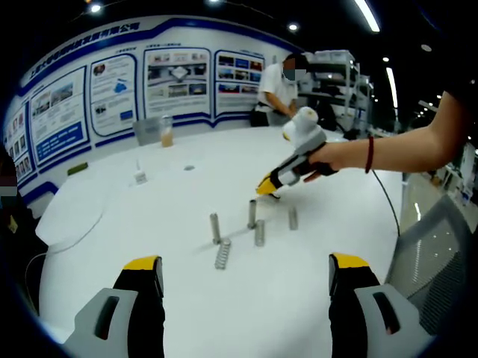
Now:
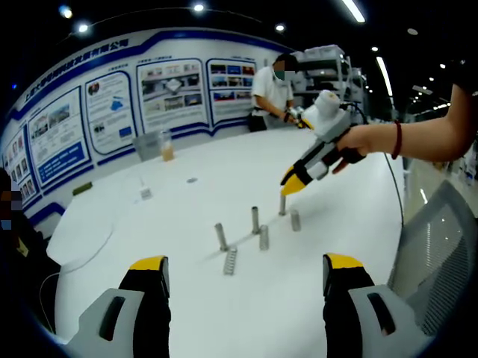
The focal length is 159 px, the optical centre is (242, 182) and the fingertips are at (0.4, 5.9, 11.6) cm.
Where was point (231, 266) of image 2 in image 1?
[223, 260]
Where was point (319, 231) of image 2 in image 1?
[316, 232]
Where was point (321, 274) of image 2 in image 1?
[328, 273]
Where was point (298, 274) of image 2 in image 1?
[293, 274]
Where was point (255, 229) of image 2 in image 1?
[251, 223]
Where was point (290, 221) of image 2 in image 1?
[287, 218]
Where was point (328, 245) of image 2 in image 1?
[325, 246]
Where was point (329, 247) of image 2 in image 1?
[329, 249]
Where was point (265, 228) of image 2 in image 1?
[261, 223]
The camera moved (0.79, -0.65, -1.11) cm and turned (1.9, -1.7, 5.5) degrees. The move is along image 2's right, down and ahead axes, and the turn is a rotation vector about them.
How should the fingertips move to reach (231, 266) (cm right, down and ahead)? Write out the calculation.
Same point in image 1: (223, 260)
Lens distortion: small
Corrected for the turn = (223, 260) rotated by (-1.9, 1.7, -5.5) degrees = (235, 268)
Parallax in x = 235 - 231 = 4 px, too small to triangulate
Depth ≈ 22.6 cm
Right of the camera ≈ -1.9 cm
Down from the camera ≈ 13.4 cm
Offset = (right, down, depth) - fingertips = (-1.9, 13.4, 22.6) - (0.4, 5.9, 11.6) = (-2.3, 7.5, 11.0) cm
Between the fingers? no
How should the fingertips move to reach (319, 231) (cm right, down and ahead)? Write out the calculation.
Same point in image 1: (316, 232)
Lens distortion: too large to triangulate
Depth ≈ 27.4 cm
Right of the camera ≈ 14.9 cm
Down from the camera ≈ 9.5 cm
Offset = (right, down, depth) - fingertips = (14.9, 9.5, 27.4) - (0.4, 5.9, 11.6) = (14.5, 3.6, 15.8) cm
Between the fingers? no
